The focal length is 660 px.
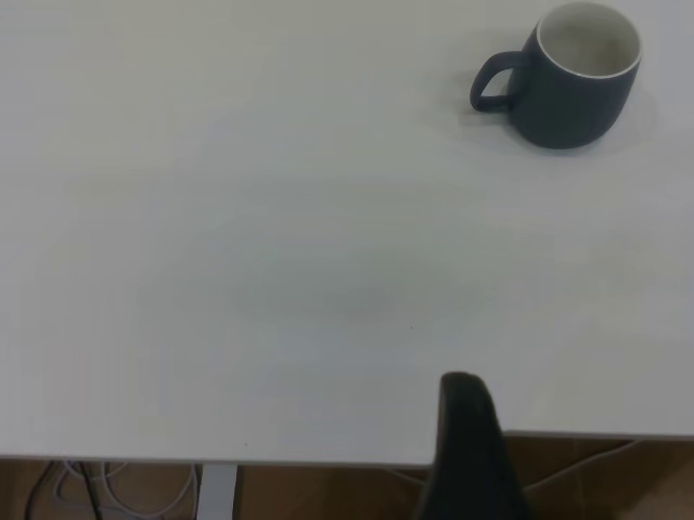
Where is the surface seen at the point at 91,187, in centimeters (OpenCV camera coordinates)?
(-21.0, -6.4, 53.5)

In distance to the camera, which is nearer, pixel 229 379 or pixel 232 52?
pixel 229 379

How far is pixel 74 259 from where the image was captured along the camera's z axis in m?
0.509

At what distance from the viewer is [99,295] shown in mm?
497

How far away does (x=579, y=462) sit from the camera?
52.14 inches

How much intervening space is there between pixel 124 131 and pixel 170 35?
0.110 metres

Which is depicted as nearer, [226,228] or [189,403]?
[189,403]

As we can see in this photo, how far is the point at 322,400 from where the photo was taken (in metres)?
0.468

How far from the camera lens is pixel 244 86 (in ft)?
1.913

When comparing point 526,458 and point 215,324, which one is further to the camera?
point 526,458

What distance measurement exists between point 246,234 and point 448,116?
0.204 m

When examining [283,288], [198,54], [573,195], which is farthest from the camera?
[198,54]

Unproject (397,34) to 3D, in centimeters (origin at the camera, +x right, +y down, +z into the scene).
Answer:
(3.9, -21.5, 61.3)

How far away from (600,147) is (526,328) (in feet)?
0.596

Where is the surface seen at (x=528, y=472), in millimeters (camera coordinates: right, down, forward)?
(339, 401, 1304)

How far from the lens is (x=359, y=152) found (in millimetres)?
557

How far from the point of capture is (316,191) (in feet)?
1.773

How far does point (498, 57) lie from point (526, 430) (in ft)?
0.938

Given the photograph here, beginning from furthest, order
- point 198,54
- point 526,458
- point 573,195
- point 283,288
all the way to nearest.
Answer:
point 526,458
point 198,54
point 573,195
point 283,288

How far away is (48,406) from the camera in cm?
46.1

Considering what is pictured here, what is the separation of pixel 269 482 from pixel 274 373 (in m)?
0.847

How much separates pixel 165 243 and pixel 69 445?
0.526ft

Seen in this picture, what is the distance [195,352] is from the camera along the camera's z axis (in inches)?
18.92
